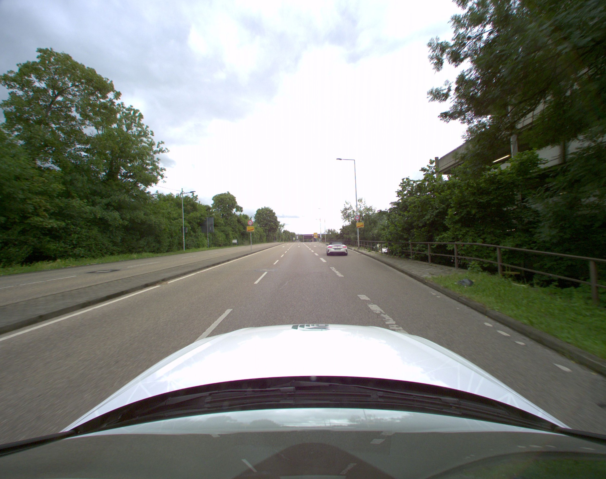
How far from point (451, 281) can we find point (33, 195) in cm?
1941

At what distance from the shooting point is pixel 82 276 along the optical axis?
32.4ft

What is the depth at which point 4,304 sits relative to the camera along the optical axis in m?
5.57

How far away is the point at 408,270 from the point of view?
9629 mm

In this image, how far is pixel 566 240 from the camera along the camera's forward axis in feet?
25.8

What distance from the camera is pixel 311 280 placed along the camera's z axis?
27.4ft

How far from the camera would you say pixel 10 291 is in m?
6.95

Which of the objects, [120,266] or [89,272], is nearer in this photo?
[89,272]

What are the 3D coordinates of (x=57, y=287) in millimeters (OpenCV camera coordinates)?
(-8288, 1600, 7526)

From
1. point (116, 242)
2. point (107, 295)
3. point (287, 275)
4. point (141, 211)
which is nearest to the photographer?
point (107, 295)

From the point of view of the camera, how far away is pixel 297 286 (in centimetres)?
723

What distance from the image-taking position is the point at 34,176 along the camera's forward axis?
46.7 ft

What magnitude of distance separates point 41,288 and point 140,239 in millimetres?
16792

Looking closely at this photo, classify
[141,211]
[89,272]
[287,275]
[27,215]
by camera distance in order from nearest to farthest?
[287,275], [89,272], [27,215], [141,211]

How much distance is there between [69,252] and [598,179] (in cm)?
2461

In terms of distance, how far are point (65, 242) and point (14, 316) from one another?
1457 centimetres

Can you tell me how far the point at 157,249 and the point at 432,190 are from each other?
25.8 meters

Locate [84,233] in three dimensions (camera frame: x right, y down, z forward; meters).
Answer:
(-15.23, -0.34, 15.47)

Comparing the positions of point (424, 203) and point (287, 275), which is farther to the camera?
point (424, 203)

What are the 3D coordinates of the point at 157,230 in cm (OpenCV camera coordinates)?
(-1537, -79, 2325)

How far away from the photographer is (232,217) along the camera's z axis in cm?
5434

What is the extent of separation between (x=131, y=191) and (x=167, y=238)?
26.2ft

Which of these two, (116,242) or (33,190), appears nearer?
(33,190)
